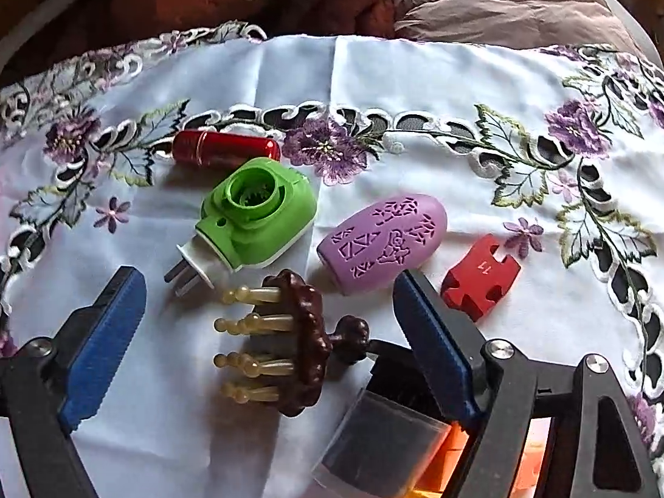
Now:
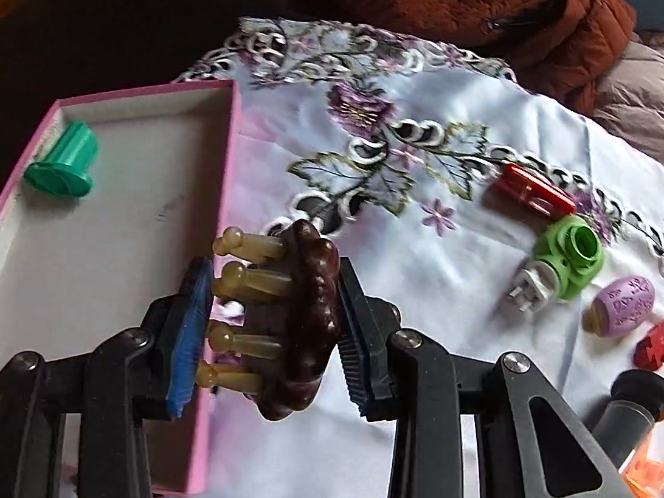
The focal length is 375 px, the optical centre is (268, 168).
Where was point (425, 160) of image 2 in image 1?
[113, 162]
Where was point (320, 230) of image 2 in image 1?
[27, 259]
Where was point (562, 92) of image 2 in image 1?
[347, 22]
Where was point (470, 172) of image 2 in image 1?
[154, 157]
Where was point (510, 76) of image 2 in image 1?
[255, 33]
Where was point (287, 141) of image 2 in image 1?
[10, 191]
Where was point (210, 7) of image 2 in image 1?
out of view
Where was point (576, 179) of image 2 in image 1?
[305, 110]
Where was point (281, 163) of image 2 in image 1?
[6, 210]
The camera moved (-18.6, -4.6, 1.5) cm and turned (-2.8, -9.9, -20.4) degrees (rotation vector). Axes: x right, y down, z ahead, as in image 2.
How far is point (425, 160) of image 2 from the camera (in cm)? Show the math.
Match in image 1: (113, 162)
Lens distortion: too large to triangulate
Depth ~ 27.6 cm
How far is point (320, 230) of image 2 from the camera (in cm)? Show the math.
Match in image 1: (27, 259)
Lens distortion: too large to triangulate
Depth ~ 25.2 cm
